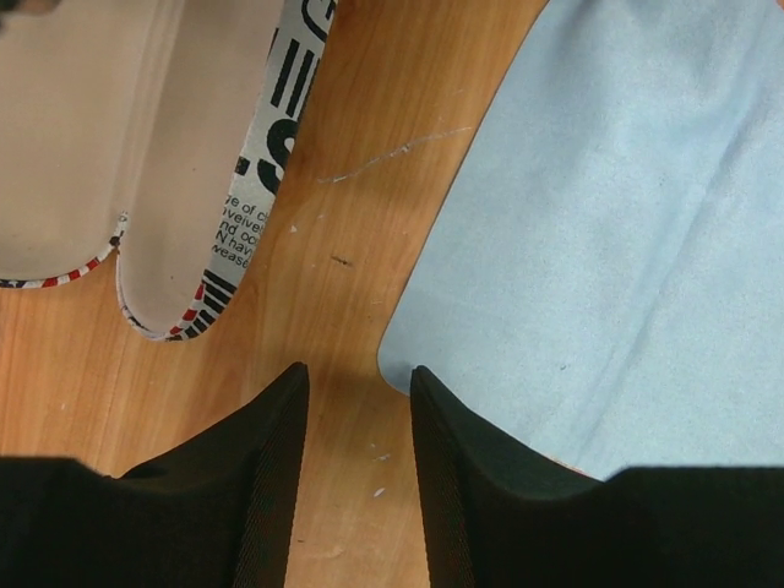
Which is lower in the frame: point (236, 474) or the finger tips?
point (236, 474)
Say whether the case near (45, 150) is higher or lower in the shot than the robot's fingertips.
higher
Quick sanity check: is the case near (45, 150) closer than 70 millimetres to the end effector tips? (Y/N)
N
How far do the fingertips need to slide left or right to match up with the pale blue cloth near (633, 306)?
right 80 millimetres
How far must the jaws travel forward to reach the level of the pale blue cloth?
15 millimetres
